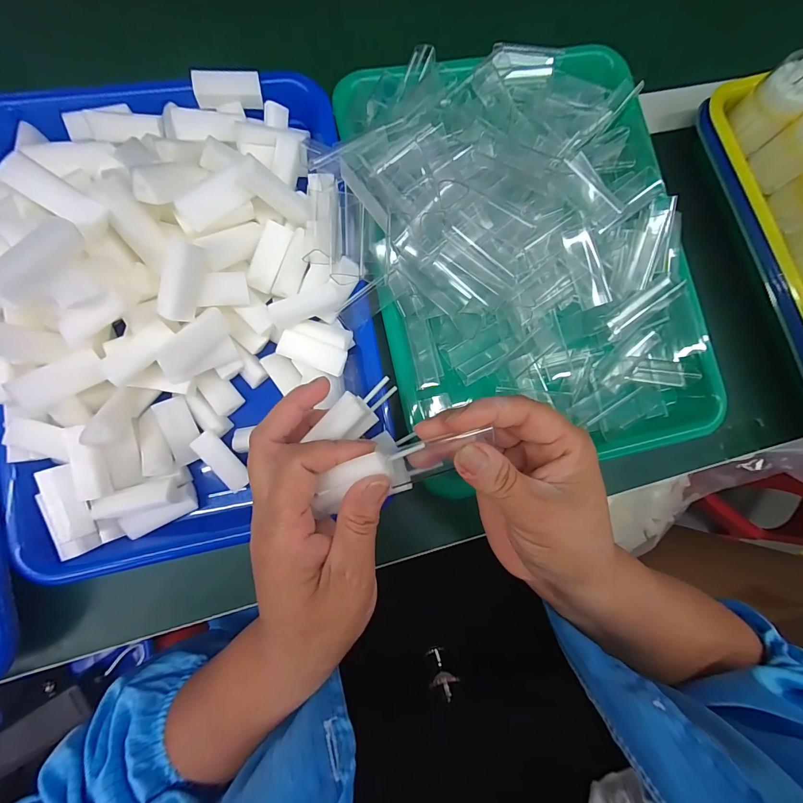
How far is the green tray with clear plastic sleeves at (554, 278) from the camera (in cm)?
28.0
